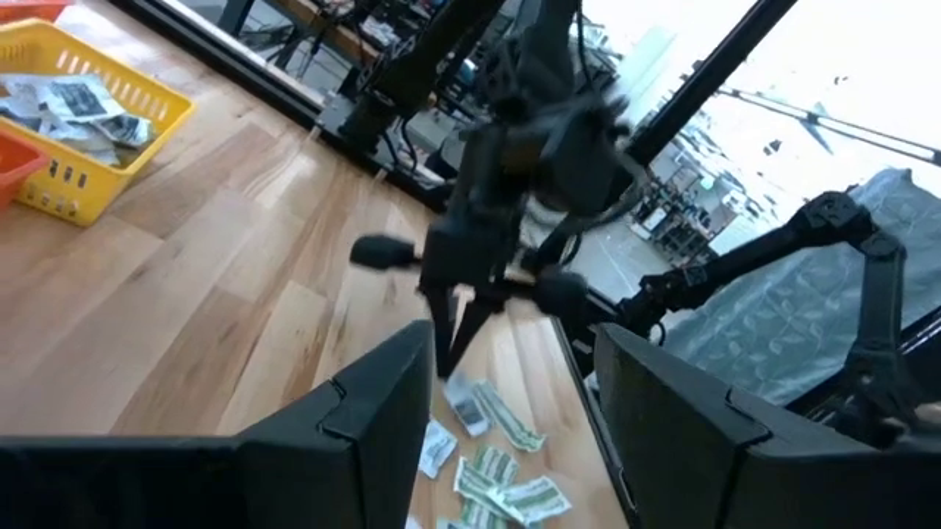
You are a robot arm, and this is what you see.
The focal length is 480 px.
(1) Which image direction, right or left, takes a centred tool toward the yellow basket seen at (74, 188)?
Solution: Left
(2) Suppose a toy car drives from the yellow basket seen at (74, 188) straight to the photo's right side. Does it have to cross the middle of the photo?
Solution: Yes
